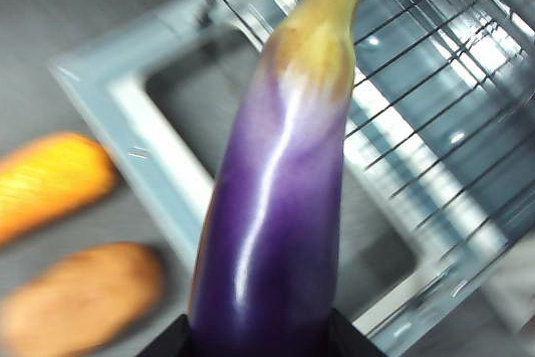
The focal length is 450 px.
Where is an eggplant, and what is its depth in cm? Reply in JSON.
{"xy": [264, 280], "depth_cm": 9.2}
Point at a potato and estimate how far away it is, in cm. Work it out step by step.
Pixel: (68, 311)
Endpoints: (53, 264), (104, 342)
Size in pixels = √((104 − 53)² + (342 − 264)²) = 93 px
Actual size ≈ 5.4 cm
Depth = focal length × actual size ÷ size in pixels = 450 × 5.4 ÷ 93 = 26.1 cm
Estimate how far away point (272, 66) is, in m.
0.100
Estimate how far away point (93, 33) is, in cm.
36.0
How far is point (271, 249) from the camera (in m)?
0.093
